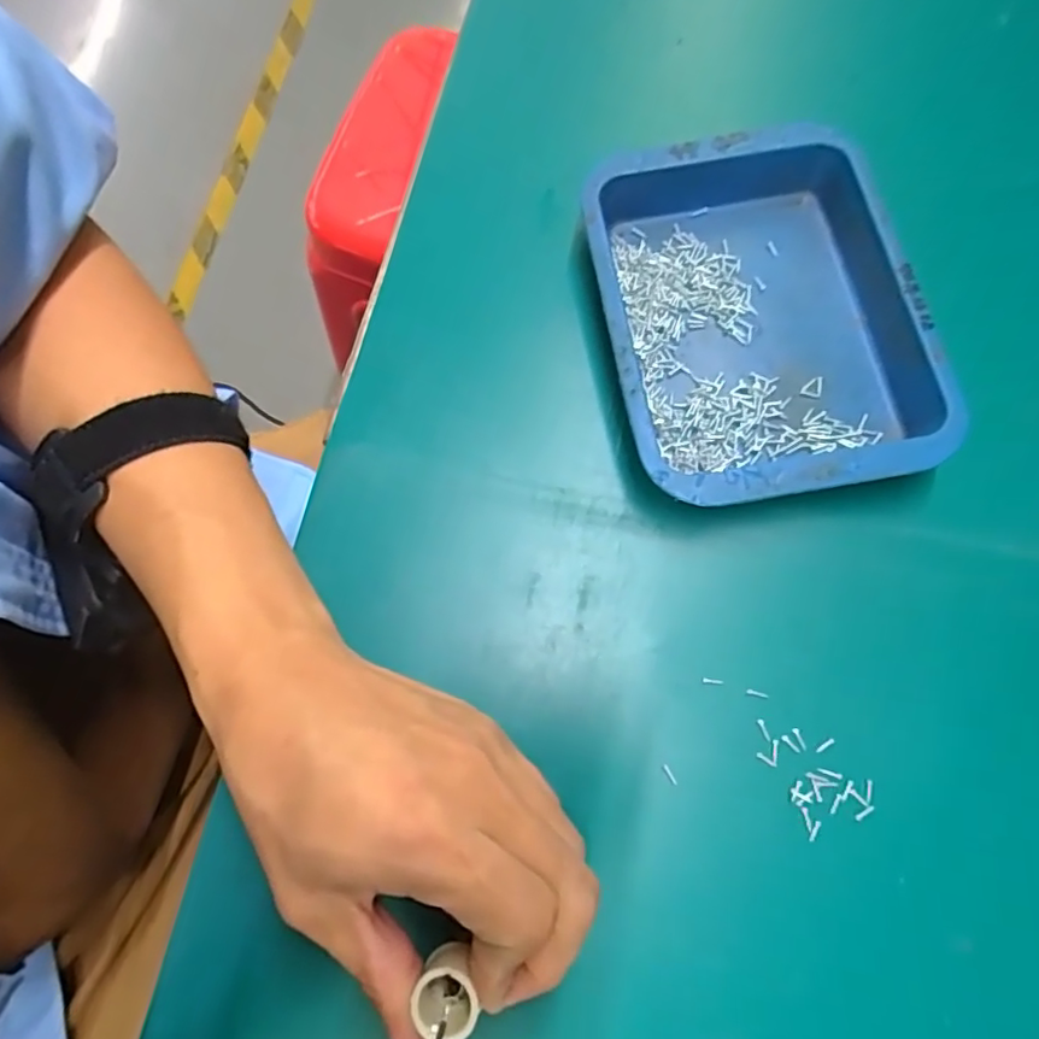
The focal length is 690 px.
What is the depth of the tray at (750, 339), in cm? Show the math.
Opposite edges: (730, 136), (813, 492)
True span ≈ 14.6 cm
Span in the image = √((813 - 730)² + (492 - 136)²) = 366 px
Distance = focal length · true span / span in the image = 690 · 14.6 / 366 = 27.5 cm
